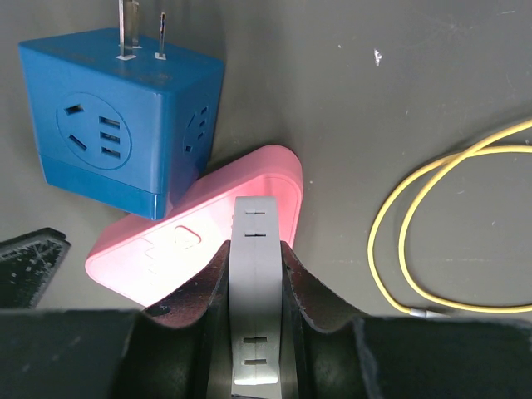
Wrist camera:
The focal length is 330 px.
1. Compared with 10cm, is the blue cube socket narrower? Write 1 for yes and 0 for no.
1
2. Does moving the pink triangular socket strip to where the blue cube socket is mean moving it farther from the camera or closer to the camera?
closer
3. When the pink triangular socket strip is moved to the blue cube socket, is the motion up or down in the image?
up
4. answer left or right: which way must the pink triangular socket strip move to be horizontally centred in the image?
right
